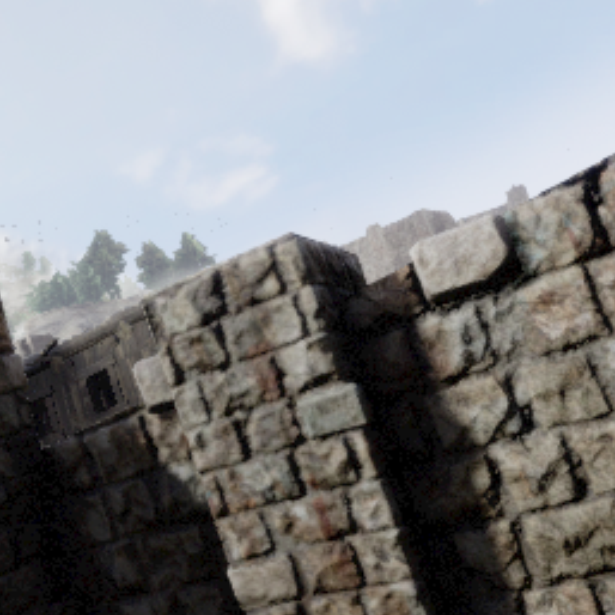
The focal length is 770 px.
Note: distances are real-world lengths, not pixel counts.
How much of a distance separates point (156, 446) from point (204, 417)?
0.84 m

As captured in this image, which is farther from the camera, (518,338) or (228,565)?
(228,565)

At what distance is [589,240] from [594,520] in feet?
5.63

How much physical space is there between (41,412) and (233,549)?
66.7ft

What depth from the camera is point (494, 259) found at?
4950 millimetres

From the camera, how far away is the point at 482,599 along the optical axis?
4.91m

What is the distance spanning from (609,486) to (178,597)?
3.32 m

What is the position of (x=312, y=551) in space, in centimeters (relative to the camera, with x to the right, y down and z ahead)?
(3, 166, 496)

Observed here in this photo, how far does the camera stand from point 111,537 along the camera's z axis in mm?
6084

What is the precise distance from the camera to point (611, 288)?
187 inches

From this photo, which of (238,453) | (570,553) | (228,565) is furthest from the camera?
(228,565)

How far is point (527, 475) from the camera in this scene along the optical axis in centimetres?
485

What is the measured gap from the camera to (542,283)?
489 cm

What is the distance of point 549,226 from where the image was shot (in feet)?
16.1

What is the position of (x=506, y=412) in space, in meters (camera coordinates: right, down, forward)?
(1.27, 0.71, 4.93)

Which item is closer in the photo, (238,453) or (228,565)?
(238,453)

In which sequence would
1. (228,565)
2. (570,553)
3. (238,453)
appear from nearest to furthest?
(570,553), (238,453), (228,565)

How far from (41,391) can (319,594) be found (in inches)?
597

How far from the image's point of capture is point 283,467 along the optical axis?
5.06 meters

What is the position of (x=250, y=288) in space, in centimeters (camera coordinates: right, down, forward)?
(-39, -9, 521)

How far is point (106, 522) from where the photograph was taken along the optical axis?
6108mm

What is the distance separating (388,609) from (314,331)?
1.86 meters

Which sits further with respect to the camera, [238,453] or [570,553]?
[238,453]
